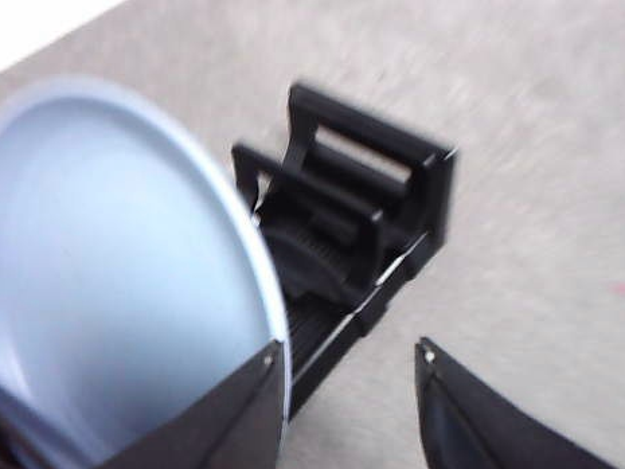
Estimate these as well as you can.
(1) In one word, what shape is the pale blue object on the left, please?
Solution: Round
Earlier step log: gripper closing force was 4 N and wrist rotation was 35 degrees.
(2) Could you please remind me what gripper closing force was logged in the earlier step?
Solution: The logged gripper closing force was 4 N.
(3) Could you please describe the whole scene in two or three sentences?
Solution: A pale blue, plate-like object fills much of the left side, next to a black rack-like structure with upright frames. They are over a mottled grey surface, and two dark gripper fingers reach in from the bottom edge.
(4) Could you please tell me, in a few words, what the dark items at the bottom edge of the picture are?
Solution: The gripper's fingers
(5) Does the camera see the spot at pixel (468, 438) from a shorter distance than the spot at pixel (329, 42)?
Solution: yes
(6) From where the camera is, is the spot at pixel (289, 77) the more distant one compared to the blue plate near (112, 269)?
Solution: yes
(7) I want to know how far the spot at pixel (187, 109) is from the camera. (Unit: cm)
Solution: 51.0 centimeters
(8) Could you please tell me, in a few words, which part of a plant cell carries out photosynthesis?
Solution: The chloroplast
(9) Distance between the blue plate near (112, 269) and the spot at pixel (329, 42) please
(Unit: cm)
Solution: 35.1 centimeters
